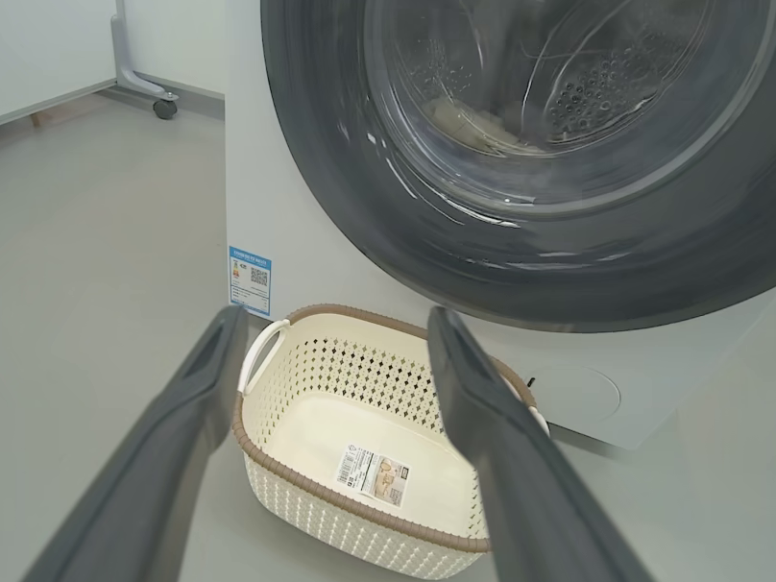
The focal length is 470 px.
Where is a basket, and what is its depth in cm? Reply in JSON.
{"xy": [359, 474], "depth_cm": 54.6}
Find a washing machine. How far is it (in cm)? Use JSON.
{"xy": [581, 116], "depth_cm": 43.8}
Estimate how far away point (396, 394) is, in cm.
59.8
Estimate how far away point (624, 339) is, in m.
0.50
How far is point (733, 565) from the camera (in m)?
0.51
